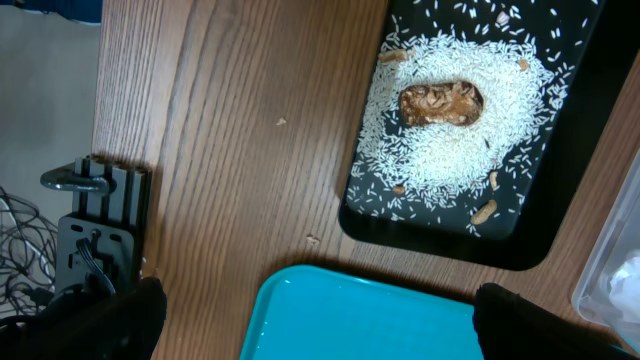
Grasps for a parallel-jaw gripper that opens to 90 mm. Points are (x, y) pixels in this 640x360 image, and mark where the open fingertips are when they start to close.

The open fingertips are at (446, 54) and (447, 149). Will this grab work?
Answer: Yes

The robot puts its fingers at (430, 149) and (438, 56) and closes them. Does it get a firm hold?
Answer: Yes

